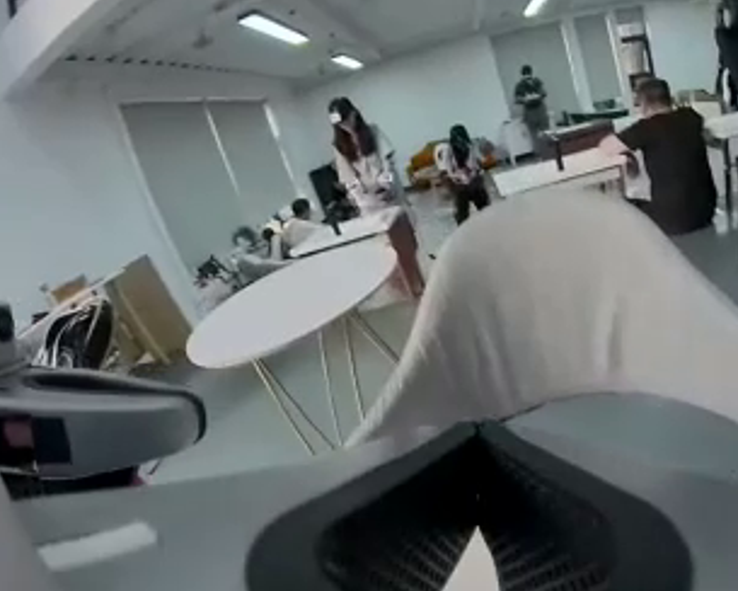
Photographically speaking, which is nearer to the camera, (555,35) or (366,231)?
(366,231)

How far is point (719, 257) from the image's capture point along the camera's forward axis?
3.786 ft

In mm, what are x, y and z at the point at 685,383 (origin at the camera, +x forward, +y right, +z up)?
(305, 341, -114)

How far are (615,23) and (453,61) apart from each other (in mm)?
2566

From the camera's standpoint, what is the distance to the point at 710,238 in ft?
4.278

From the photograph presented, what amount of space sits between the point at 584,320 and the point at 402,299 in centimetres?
181.7

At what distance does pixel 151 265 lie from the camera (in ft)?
11.934

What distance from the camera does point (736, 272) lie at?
1.019m

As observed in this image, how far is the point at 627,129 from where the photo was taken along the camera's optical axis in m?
1.431

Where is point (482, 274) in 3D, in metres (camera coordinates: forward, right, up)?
(0.419, 0.133, 0.023)

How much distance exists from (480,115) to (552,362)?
550.0 cm

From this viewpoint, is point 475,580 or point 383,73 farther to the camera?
point 383,73

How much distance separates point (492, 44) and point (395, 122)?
1932 mm

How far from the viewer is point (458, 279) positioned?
1.397ft

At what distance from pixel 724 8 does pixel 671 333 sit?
4.588ft

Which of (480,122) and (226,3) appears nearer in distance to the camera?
(226,3)

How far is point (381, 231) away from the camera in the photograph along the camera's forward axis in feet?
6.237

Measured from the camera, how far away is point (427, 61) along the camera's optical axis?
4.861 m

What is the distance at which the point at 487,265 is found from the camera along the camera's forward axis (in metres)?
0.416

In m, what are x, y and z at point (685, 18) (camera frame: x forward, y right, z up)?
(3.019, 4.347, 4.072)

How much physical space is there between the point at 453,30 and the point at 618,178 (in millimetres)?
4425

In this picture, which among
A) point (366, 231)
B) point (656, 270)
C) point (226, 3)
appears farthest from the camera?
point (226, 3)

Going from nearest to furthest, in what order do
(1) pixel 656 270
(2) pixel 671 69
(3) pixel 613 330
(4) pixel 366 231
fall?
(1) pixel 656 270, (3) pixel 613 330, (4) pixel 366 231, (2) pixel 671 69
